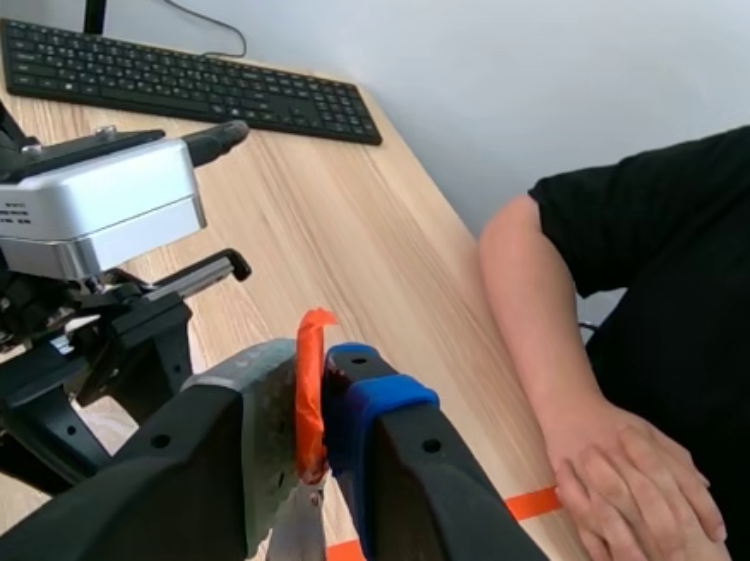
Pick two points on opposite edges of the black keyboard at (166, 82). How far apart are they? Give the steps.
Actual size ≈ 41.0 cm
Opposite edges: (3, 55), (370, 116)
Size in the image = sqrt((370 - 3)^2 + (116 - 55)^2) = 372 px
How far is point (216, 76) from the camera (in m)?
0.770
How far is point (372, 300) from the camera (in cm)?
63.6
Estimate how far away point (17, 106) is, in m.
0.621
